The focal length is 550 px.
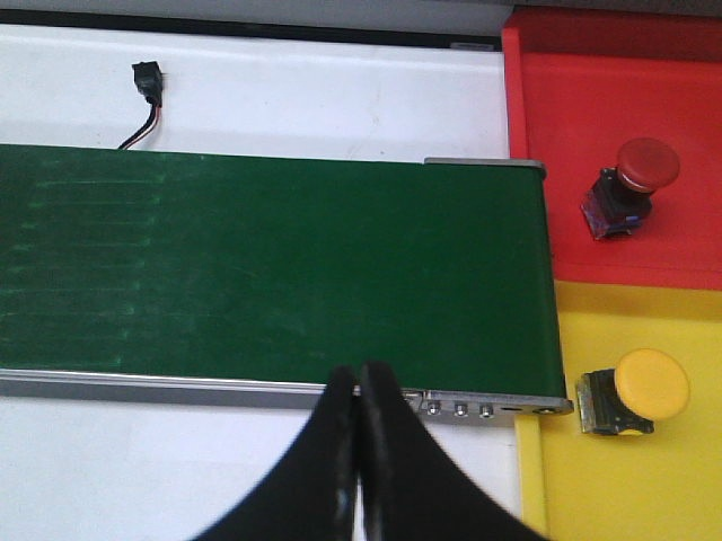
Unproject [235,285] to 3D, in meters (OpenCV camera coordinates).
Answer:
(-0.071, 0.016, 0.325)

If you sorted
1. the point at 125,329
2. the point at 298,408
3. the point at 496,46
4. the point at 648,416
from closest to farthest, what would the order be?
the point at 648,416 → the point at 125,329 → the point at 298,408 → the point at 496,46

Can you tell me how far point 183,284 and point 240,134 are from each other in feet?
0.58

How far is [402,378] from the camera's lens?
30.2 cm

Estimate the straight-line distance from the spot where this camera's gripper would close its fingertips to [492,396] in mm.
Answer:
198

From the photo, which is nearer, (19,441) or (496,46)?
(19,441)

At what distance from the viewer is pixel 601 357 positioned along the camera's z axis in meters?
0.38

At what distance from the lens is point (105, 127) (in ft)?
1.51

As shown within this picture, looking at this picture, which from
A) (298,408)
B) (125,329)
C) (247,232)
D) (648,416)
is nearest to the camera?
(648,416)

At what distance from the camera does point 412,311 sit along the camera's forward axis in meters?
0.32

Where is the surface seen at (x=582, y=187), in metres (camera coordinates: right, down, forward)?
(0.177, -0.055, 0.439)

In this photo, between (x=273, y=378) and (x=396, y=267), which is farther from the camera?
(x=396, y=267)

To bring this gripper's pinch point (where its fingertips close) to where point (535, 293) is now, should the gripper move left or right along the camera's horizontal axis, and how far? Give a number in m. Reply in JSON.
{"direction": "right", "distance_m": 0.101}

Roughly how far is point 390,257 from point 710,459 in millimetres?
237

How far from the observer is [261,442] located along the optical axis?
355mm

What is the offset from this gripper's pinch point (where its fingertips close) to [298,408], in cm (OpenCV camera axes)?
(-4.1, 6.6, 24.5)

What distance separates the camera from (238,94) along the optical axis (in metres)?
0.48

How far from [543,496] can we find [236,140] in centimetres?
33.9

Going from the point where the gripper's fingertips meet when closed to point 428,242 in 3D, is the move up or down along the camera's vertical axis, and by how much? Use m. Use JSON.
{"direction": "up", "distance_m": 0.041}

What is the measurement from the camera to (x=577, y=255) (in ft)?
1.35

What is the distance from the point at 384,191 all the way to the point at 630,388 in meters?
0.18

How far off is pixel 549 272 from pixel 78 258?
0.921 ft

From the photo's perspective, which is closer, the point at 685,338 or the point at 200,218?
the point at 200,218

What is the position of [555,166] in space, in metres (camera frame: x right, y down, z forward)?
(0.159, -0.073, 0.447)

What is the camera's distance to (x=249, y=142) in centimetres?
45.6

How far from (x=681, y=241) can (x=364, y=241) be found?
250 millimetres

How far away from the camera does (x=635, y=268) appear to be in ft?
1.23
